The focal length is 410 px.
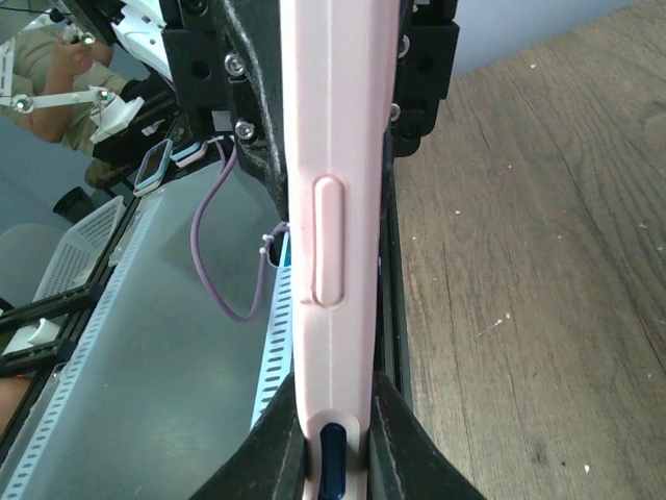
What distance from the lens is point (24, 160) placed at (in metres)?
2.948

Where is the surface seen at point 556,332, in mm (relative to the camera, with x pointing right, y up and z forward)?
(181, -66, 323)

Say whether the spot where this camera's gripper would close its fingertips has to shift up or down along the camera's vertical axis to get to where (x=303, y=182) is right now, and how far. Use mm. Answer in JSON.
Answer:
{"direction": "up", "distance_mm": 43}

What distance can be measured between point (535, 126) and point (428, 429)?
362mm

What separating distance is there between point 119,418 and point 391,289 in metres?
0.373

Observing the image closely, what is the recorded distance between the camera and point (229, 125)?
160 millimetres

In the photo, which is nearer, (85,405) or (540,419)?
(540,419)

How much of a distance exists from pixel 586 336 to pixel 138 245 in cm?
72.0

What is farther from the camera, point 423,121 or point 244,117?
point 423,121

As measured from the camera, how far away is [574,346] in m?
0.311

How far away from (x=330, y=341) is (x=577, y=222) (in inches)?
15.23

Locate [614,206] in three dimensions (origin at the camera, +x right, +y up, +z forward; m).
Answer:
(0.258, 0.039, 0.365)

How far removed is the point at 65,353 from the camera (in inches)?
24.91

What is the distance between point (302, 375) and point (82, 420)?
599mm

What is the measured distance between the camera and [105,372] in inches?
22.33

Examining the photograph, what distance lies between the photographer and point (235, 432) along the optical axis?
40.5cm

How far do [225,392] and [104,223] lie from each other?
41.85 inches

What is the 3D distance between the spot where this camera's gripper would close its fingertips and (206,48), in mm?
121

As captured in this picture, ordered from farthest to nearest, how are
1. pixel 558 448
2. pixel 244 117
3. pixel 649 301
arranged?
pixel 649 301 → pixel 558 448 → pixel 244 117

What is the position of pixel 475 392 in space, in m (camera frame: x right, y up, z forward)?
(0.116, -0.114, 0.325)

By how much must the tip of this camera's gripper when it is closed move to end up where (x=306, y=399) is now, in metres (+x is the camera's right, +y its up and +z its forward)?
(-0.006, 0.010, -0.030)

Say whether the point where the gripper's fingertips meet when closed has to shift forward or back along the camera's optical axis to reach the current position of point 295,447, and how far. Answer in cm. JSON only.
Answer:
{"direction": "back", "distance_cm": 3.1}

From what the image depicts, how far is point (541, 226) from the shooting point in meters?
0.388

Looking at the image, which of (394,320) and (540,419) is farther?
(394,320)

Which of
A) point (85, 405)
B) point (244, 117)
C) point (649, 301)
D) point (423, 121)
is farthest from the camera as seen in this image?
point (85, 405)

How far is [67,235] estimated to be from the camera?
50.27 inches

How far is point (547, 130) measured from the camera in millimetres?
459
